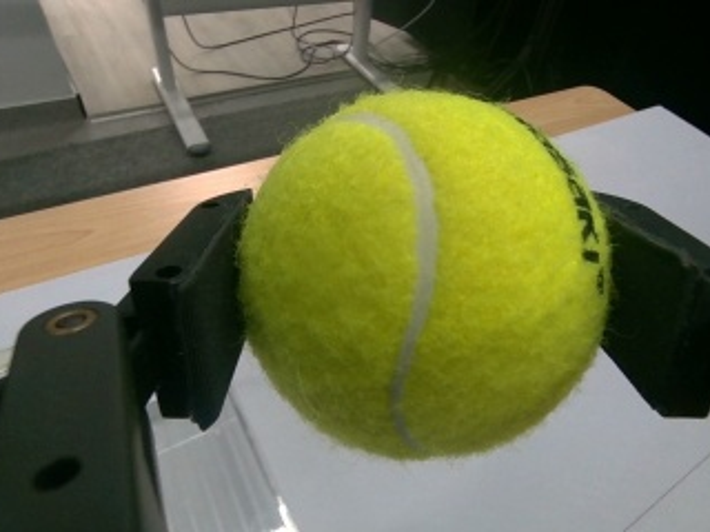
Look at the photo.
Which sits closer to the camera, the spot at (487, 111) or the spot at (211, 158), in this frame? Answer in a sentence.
Of the spot at (487, 111) and the spot at (211, 158), the one in front from the camera's view is the spot at (487, 111).
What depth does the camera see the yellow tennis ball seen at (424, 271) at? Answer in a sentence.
The camera sees the yellow tennis ball seen at (424, 271) at a depth of 2.9 in.
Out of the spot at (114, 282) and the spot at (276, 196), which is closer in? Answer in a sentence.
Comparing the spot at (114, 282) and the spot at (276, 196), the smaller distance from the camera belongs to the spot at (276, 196).
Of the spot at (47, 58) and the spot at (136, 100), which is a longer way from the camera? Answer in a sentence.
Depth comparison of the spot at (47, 58) and the spot at (136, 100): the farther is the spot at (136, 100).
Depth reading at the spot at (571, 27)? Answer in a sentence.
From the lens, the spot at (571, 27) is about 56.6 in away.
